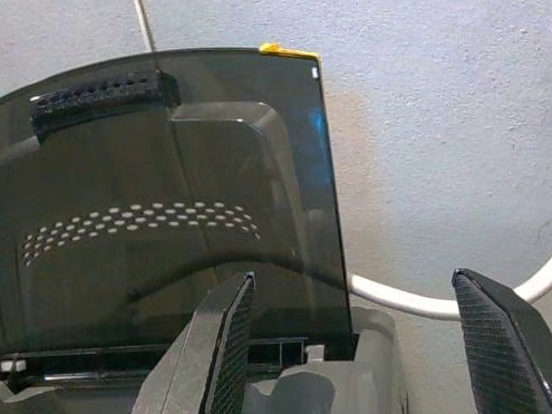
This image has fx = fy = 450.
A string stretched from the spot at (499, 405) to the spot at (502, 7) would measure 51 cm.
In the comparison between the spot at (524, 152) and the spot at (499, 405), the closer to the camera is the spot at (499, 405).
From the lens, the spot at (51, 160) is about 47 cm away.
